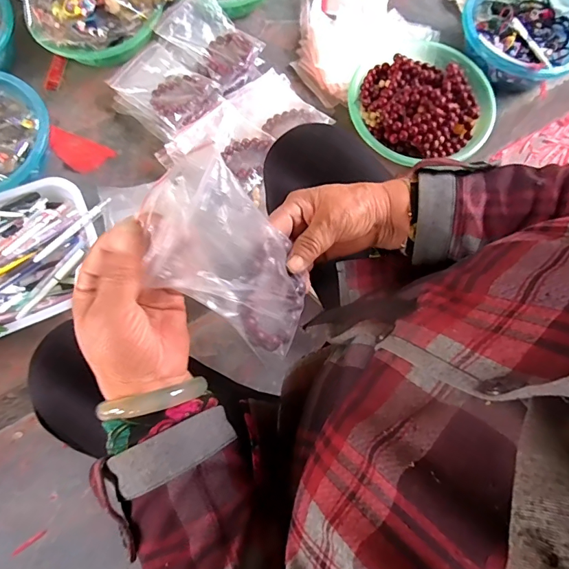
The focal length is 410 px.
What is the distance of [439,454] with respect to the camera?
7.17 inches

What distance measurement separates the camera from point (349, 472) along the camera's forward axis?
0.697 feet

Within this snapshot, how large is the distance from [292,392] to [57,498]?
65.9 centimetres

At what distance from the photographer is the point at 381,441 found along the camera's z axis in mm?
206

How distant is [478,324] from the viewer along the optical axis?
0.730 feet

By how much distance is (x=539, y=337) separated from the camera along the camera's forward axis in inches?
7.67

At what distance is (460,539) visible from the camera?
155 mm

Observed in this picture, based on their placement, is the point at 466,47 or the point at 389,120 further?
the point at 466,47

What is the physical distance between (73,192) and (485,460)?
66.8 centimetres

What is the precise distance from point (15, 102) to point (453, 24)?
2.676 ft

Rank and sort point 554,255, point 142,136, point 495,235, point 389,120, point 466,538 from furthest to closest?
point 142,136
point 389,120
point 495,235
point 554,255
point 466,538

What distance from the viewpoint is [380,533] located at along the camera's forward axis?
18.2cm

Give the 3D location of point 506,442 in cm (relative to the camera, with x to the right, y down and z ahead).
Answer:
(9.3, 6.7, 17.2)

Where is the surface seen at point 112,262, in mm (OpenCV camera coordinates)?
(-104, -13, 249)

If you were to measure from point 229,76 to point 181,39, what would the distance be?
10.3 cm

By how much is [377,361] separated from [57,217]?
0.565 meters

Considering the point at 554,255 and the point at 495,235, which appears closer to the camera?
the point at 554,255

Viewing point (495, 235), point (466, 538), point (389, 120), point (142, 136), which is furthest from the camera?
point (142, 136)

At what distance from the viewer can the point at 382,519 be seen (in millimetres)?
187

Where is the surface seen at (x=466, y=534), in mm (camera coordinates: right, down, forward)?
(70, 96, 154)

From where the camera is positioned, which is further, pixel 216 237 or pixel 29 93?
pixel 29 93

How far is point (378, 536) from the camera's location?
0.181 m

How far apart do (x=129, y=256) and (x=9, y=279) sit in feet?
1.405
